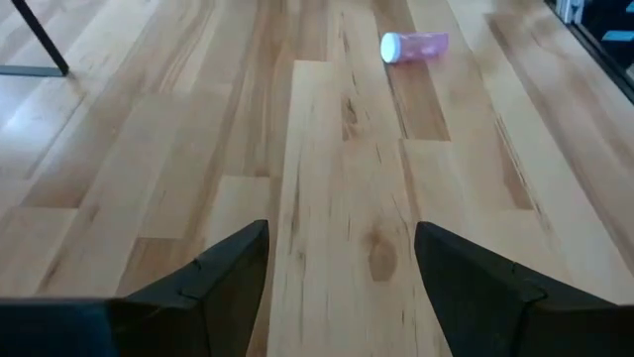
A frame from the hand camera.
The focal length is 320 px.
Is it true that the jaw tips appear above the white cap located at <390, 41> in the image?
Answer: No.
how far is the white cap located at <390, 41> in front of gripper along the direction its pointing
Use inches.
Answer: 9.2 inches.
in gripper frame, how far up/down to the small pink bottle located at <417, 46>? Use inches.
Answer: Up 2.9 inches.
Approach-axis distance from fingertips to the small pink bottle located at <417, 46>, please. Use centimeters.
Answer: 23.9 centimeters.
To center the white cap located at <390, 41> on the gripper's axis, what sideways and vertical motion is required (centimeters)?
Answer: Right 5.7 centimeters; up 7.7 centimeters.
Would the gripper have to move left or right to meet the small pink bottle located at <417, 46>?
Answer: Right.
